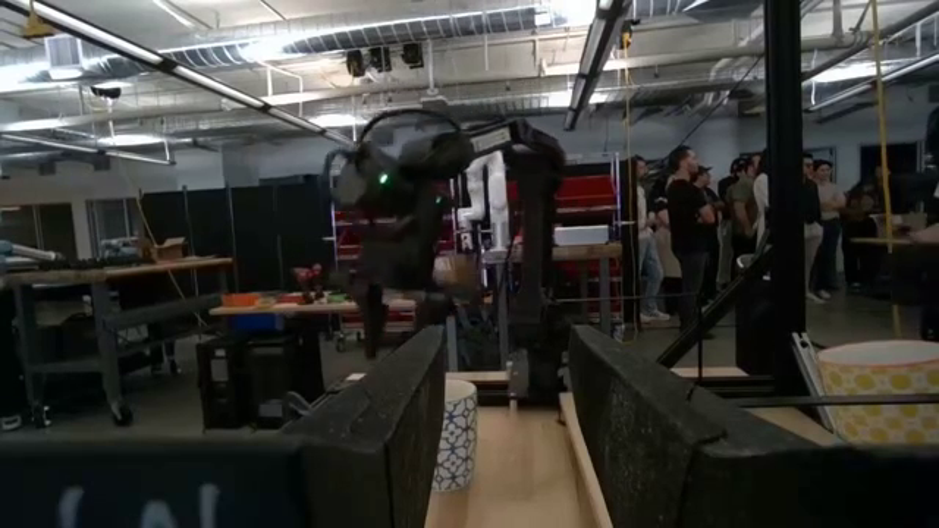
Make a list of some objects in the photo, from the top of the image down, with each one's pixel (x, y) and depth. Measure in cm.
- wooden workbench: [63, 277], 290.8 cm
- black storage case: [275, 367], 270.3 cm
- black storage case: [223, 374], 273.9 cm

